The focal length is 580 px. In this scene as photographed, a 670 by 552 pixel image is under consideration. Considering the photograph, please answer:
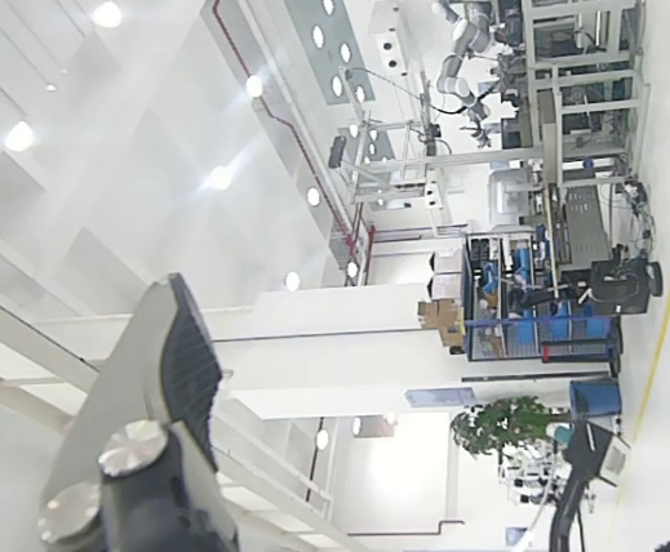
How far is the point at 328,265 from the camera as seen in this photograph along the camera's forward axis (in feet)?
25.346

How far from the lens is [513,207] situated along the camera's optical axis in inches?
188.69

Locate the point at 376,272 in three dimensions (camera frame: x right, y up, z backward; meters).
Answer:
(0.607, 0.068, -7.370)

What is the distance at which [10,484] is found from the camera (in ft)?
18.092

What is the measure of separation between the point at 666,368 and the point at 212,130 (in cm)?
492.8

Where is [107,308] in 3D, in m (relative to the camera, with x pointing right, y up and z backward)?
(-1.923, -0.258, -5.821)

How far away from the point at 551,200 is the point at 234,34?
13.283ft

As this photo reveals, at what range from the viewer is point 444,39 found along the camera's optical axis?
591.7 centimetres

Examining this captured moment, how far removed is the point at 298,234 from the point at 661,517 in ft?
16.849

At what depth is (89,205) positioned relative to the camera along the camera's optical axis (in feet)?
16.677

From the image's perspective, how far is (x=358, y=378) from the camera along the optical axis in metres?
6.018

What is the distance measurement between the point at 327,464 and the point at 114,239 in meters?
3.978

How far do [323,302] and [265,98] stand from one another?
247.7 cm

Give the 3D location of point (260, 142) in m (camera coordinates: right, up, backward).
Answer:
(-0.763, 1.554, -6.837)

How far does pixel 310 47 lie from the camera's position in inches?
269.12

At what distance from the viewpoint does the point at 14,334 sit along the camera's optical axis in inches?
179.53

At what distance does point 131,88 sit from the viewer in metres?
5.280

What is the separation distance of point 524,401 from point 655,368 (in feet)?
7.035
